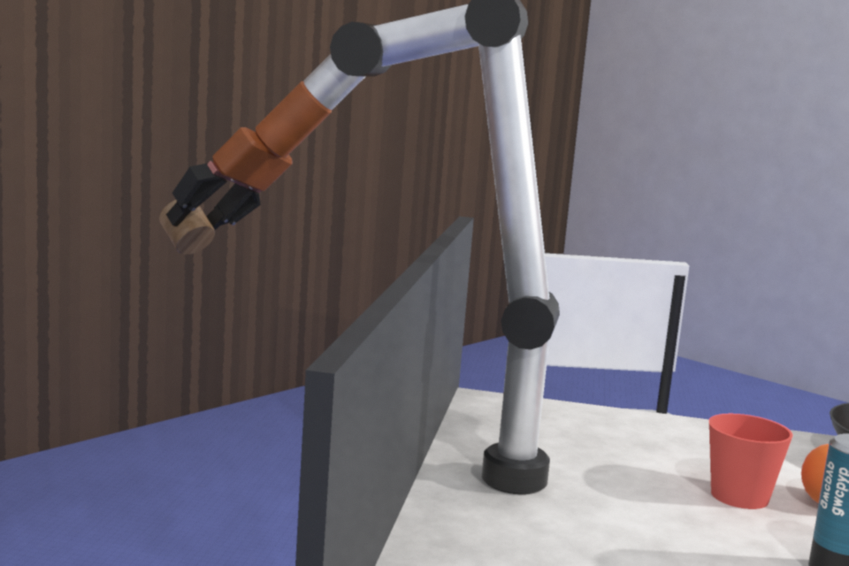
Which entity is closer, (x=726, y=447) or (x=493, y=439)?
(x=726, y=447)

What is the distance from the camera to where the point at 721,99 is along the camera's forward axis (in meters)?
4.571

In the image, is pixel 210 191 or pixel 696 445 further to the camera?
pixel 696 445

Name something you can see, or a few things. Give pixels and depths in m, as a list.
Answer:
- cup [745, 460]: 1.088 m

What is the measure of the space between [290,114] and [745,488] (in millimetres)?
635

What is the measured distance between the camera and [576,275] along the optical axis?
250.9 cm

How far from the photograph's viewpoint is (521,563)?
3.108 feet

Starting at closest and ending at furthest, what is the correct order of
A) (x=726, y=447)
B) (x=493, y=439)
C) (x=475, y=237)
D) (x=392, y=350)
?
(x=392, y=350) → (x=726, y=447) → (x=493, y=439) → (x=475, y=237)

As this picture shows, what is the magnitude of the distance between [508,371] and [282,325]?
283.7 centimetres

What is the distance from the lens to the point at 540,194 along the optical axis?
496.5 cm

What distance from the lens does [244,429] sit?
3513 mm

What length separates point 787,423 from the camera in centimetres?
401.9

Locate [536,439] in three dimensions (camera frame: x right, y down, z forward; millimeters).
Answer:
(122, 170, 1107)

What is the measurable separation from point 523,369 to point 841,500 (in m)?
0.333

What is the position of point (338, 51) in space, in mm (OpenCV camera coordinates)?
(-90, -242, 1067)

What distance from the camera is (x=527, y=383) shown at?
108.4 cm

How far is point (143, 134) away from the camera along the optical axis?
324.5cm

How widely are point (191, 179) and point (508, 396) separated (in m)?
0.413
